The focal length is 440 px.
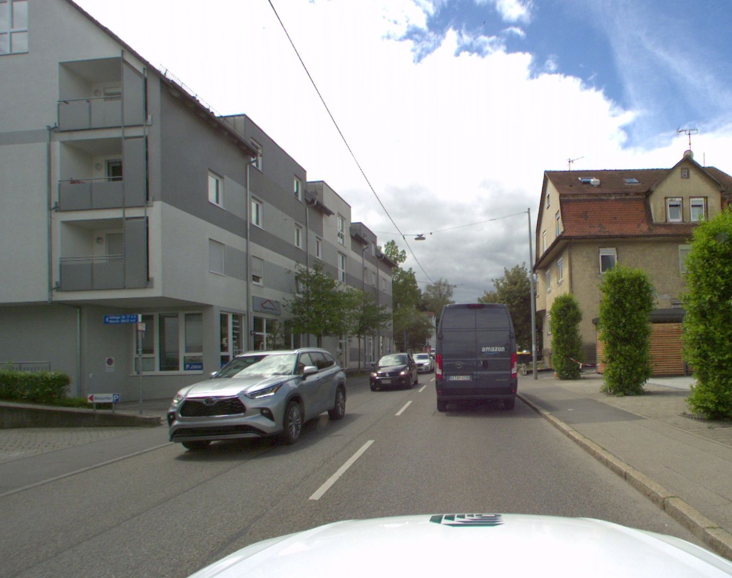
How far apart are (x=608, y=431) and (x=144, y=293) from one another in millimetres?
16154

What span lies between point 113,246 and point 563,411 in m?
18.2

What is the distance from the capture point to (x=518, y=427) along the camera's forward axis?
828 cm

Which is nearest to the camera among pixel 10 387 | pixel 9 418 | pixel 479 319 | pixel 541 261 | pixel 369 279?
pixel 479 319

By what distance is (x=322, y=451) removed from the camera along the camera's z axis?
273 inches

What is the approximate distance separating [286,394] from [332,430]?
1673 millimetres

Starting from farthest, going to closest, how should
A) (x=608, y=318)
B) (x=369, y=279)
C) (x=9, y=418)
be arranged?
1. (x=369, y=279)
2. (x=9, y=418)
3. (x=608, y=318)

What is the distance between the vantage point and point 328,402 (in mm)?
9862

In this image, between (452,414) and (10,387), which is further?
(10,387)

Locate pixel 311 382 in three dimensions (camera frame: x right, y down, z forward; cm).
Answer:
(-101, 186, 905)

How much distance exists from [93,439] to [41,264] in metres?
11.4

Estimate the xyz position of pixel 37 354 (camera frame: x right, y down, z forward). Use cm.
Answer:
(-1227, 270, 1995)

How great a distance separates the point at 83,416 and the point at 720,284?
1406cm

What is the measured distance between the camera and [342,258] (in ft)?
117

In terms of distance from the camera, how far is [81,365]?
19256 millimetres

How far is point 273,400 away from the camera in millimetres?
7644

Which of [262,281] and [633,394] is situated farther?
[262,281]

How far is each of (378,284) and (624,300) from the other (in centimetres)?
3269

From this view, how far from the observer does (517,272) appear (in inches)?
1551

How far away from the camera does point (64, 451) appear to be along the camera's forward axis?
8.79m

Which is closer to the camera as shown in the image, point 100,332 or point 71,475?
point 71,475

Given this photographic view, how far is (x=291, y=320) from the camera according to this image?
1034 inches

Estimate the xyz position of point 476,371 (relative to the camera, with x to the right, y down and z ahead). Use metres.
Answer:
(2.66, 1.92, 10.06)
